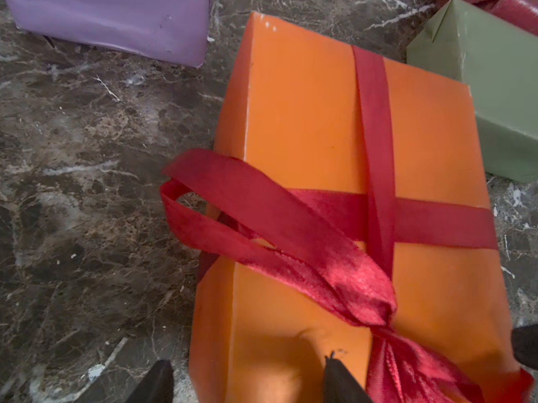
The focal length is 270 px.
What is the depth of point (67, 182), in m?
0.191
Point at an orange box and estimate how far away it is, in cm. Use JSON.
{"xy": [264, 336], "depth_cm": 9.5}
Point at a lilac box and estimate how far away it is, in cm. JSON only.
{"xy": [140, 15], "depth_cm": 19.3}
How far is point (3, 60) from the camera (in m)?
0.198
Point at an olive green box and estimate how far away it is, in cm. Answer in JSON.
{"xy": [517, 71], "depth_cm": 26.9}
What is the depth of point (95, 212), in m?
0.192
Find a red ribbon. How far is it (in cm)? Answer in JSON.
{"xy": [313, 259], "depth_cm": 9.5}
